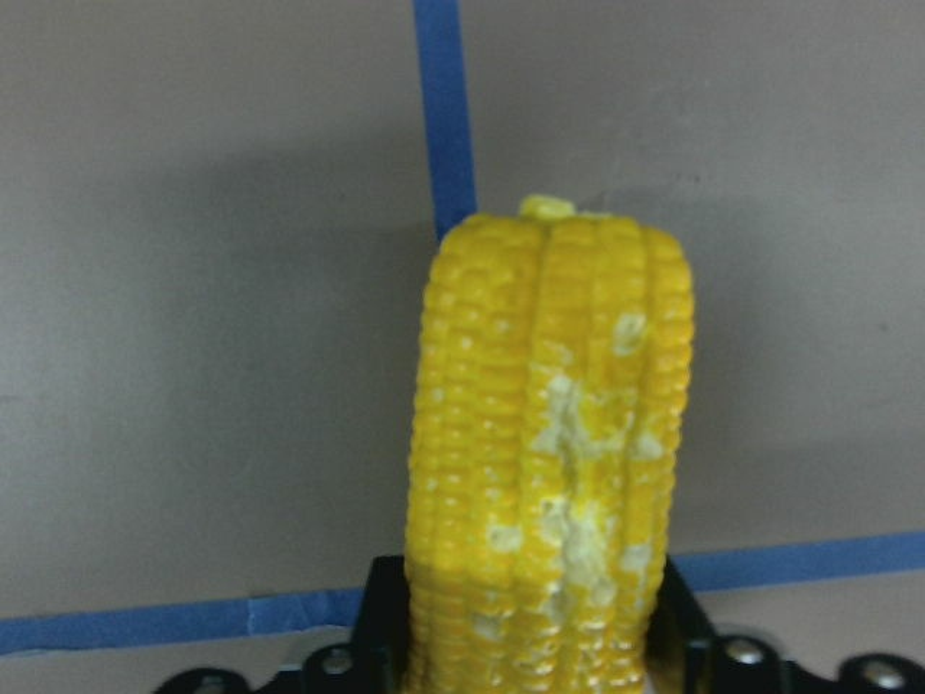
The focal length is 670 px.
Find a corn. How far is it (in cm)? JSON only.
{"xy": [557, 324], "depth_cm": 11.2}
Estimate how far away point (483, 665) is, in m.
0.122
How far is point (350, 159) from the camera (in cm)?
15.4
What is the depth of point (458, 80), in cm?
15.2
